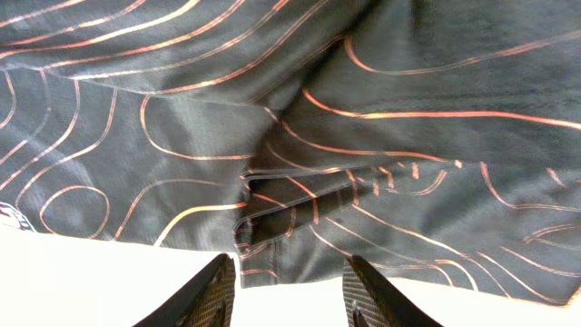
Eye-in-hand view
To center the patterned fabric located at column 307, row 132 on the tool axis, the gripper moves 8 millimeters right and 33 millimeters up.
The patterned fabric located at column 307, row 132 lies ahead of the gripper tips, along the gripper axis, by 41 millimeters.
